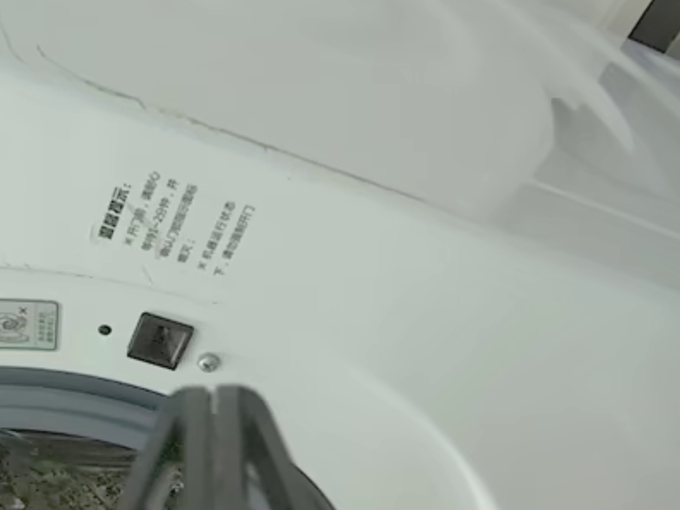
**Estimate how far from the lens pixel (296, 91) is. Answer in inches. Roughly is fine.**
13 inches

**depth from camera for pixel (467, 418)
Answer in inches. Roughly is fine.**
14 inches

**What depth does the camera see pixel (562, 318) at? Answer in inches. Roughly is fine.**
13 inches

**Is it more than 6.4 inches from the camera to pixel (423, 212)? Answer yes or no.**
Yes

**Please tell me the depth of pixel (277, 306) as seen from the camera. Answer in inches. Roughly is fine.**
12 inches

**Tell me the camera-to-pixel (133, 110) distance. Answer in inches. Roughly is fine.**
10 inches

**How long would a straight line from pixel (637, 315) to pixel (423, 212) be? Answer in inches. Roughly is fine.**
4 inches

